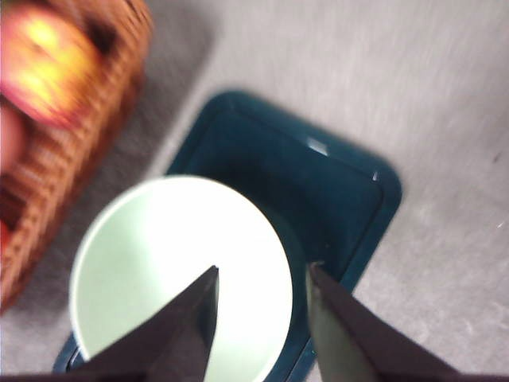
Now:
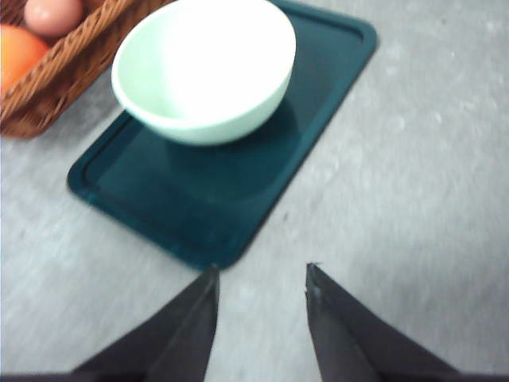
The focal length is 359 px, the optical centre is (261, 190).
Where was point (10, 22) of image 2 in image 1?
out of view
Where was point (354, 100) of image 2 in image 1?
[369, 288]
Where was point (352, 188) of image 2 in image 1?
out of view
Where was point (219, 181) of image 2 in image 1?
out of view
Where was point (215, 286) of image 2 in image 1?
on the gripper
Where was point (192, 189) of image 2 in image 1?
out of view
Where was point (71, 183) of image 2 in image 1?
out of view
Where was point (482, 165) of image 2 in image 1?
out of view
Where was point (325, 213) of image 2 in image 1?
out of view
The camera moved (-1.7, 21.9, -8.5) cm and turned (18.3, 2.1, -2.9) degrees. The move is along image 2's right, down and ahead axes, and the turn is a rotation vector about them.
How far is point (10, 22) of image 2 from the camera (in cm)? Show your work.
Match in image 1: out of view, so can't triangulate
Depth ≈ 38.8 cm
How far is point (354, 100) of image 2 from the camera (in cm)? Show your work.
Match in image 1: (369, 288)
Lens distortion: small
Corrected for the turn = (369, 288) rotated by (-18.3, -2.1, 2.9) degrees = (362, 432)
Parallax in y = 432 - 100 = 332 px
Pixels from centre = 432 - 190 = 242 px
Depth = (focal length × move down - pixels from centre × move ahead) / parallax = (359 × 21.9 - 242 × (-8.5)) / 332 = (7862.1 - (-2057)) / 332 = 9919.1 / 332 = 29.9 cm
